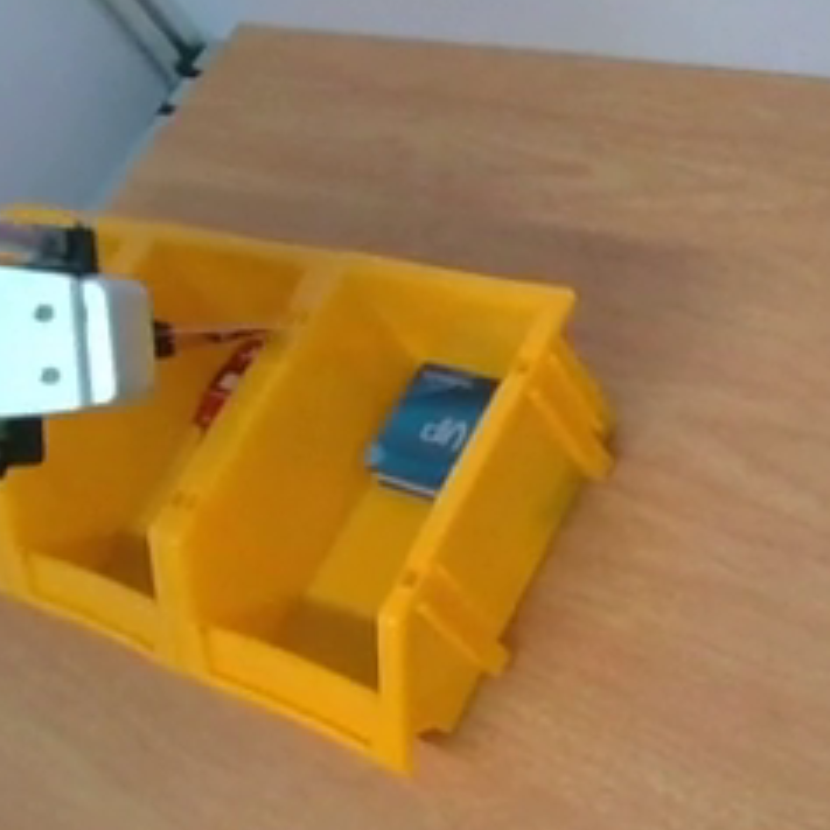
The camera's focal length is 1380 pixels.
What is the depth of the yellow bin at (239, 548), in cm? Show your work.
True size: about 17.9 cm
Opposite edges: (146, 649), (325, 253)
Size in the image = sqrt((325 - 146)^2 + (649 - 253)^2) = 435 px
Distance = focal length * true size / size in the image = 1380 * 17.9 / 435 = 56.8 cm
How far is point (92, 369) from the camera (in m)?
0.443
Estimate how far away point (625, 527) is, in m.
0.534
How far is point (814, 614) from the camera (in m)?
0.480
